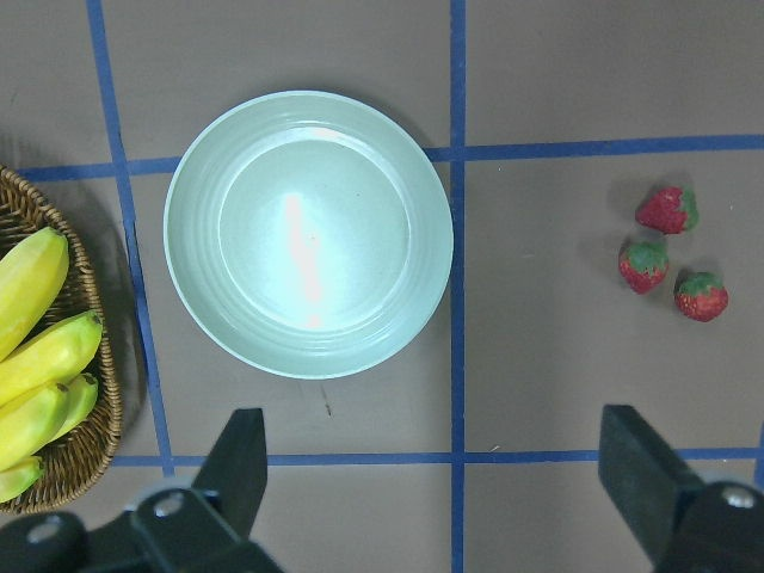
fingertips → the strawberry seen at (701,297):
0.294 meters
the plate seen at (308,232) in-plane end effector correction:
0.075 meters left, 0.026 meters up
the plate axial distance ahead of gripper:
0.241 meters
